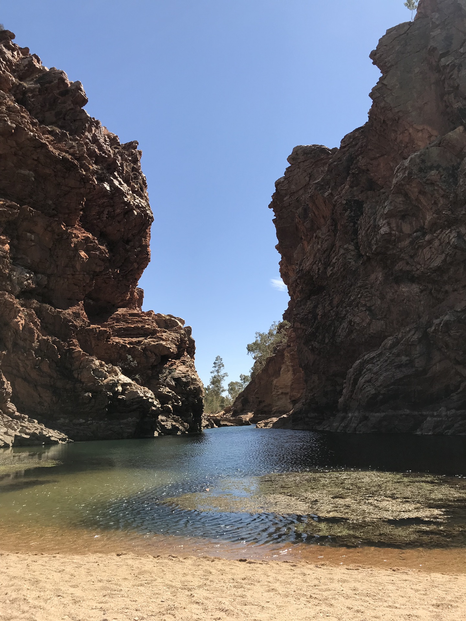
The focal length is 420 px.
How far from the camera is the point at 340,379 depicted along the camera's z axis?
210ft

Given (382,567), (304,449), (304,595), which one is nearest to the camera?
(304,595)

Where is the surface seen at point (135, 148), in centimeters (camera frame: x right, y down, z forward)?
(-1795, -2990, 7731)

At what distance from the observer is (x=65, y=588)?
7727 mm

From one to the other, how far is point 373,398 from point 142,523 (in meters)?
39.2

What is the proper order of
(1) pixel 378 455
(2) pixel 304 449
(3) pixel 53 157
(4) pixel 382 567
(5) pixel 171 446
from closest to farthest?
(4) pixel 382 567
(1) pixel 378 455
(2) pixel 304 449
(5) pixel 171 446
(3) pixel 53 157

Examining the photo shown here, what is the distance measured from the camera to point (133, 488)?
1950cm

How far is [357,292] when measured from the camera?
59.0m

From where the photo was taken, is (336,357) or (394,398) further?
(336,357)

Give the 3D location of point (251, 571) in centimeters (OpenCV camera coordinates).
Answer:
(39, 565, 905)

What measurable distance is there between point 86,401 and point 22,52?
171 ft

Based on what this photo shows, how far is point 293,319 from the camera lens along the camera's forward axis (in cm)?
7456

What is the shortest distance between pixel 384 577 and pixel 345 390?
157 feet

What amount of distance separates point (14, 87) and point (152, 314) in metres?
36.7

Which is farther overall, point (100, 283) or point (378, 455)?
point (100, 283)

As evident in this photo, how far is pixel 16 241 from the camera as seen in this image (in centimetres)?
5066

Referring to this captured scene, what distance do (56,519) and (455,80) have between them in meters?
56.3

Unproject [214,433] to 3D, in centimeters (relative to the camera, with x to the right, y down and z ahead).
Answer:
(-280, 1879, 6406)

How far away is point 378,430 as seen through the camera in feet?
152

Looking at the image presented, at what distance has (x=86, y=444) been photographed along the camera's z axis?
43844mm

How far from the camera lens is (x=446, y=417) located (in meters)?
41.2

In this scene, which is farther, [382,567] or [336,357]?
[336,357]

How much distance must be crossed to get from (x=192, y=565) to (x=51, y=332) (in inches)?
1886
